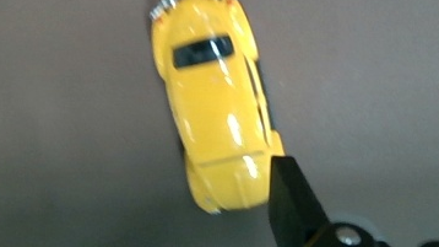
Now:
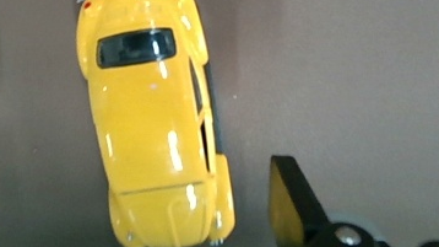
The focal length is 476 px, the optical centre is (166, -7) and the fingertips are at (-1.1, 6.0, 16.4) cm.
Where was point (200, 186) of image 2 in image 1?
[261, 156]
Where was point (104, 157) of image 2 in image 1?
[184, 138]
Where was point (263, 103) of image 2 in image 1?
[304, 87]
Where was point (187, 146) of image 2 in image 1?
[245, 126]
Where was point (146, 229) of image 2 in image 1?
[220, 193]
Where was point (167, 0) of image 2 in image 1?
[222, 11]
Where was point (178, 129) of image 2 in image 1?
[237, 112]
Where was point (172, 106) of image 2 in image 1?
[233, 95]
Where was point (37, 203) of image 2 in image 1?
[128, 180]
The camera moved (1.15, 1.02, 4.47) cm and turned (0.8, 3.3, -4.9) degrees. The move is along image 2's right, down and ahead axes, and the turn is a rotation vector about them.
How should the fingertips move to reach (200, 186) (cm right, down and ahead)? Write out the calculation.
In image 1: (261, 156)
Lens distortion: small, but the point shifts too little to triangulate reliably
Depth by eye ≈ 16.7 cm
Right of the camera = (x - centre x) * depth / focal length = (200 - 166) * 16.7 / 476 = 1.2 cm
Down from the camera = (y - centre y) * depth / focal length = (186 - (-7)) * 16.7 / 476 = 6.8 cm
From the fingertips = (right, down, depth) - fingertips = (1.2, 6.8, 16.7) - (-1.1, 6.0, 16.4) = (2.3, 0.8, 0.3) cm
If I closed now, would that point be between the fingertips? maybe
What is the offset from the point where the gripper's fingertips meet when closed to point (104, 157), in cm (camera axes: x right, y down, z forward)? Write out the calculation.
In image 1: (184, 138)
Lens distortion: small
With the camera's turn undone = (184, 138) rotated by (-0.8, -3.3, 4.9) degrees = (144, 145)
Shift in x = 144 - 104 = 40 px
Pixels from centre = 144 - 166 = -22 px
Depth = (focal length * move right - pixels from centre * move ahead) / shift = (476 * 1.15 - (-22) * 4.47) / 40 = (547.4 - (-98.34)) / 40 = 645.74 / 40 = 16.1 cm
Right of the camera = (x - centre x) * depth / focal length = (104 - 166) * 16.1 / 476 = -2.1 cm
Down from the camera = (y - centre y) * depth / focal length = (157 - (-7)) * 16.1 / 476 = 5.5 cm
From the fingertips = (right, down, depth) - fingertips = (-2.1, 5.5, 16.1) - (-1.1, 6.0, 16.4) = (-1.0, -0.5, -0.3) cm
If I closed now, would that point be between the fingertips? yes
